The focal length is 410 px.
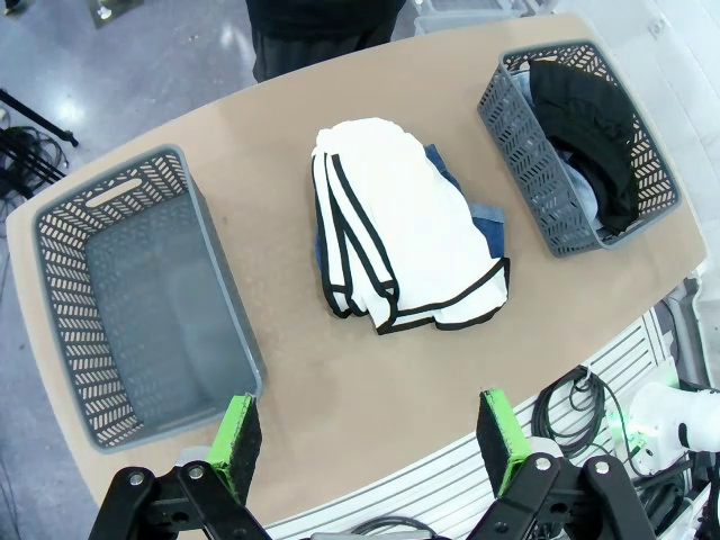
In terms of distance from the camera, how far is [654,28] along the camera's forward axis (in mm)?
1194

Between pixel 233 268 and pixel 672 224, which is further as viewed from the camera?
pixel 672 224

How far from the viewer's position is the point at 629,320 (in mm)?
573

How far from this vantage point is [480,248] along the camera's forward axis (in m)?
0.508

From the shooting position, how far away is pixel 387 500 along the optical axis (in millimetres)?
628

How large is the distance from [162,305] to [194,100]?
130.1 centimetres

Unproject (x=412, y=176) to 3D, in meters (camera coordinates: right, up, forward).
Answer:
(0.067, 0.117, 0.487)

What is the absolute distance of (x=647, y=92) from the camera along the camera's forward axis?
1428mm

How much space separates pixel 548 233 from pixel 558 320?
0.430 ft

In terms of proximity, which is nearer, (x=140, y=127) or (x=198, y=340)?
(x=198, y=340)

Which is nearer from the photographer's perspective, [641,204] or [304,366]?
[304,366]

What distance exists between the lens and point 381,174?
0.476 m

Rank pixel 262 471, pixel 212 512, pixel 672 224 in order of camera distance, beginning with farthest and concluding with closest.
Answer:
pixel 672 224, pixel 262 471, pixel 212 512

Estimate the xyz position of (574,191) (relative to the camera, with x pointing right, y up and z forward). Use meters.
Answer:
(0.272, 0.100, 0.455)

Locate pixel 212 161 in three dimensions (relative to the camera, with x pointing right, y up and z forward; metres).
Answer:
(-0.209, 0.158, 0.545)

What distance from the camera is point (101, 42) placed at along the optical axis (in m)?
1.491

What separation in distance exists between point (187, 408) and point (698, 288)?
2128 millimetres

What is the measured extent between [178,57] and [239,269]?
1504 millimetres

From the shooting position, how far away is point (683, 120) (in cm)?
129.5

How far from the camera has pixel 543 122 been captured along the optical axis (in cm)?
45.2

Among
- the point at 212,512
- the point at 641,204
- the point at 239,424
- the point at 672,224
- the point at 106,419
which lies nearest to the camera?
the point at 212,512

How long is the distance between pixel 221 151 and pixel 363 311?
30.6 cm

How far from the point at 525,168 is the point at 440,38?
0.922 feet
